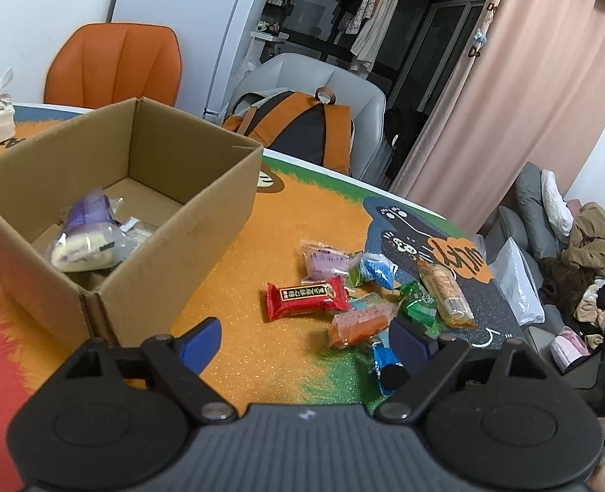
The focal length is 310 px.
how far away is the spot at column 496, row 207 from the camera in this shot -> 1822 mm.
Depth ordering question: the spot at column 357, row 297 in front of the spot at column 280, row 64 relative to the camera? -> Yep.
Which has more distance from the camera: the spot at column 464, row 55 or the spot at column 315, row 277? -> The spot at column 464, row 55.
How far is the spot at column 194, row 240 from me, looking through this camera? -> 186 mm.
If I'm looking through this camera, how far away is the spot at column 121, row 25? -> 705 mm.
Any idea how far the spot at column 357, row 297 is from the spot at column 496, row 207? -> 2021 mm.
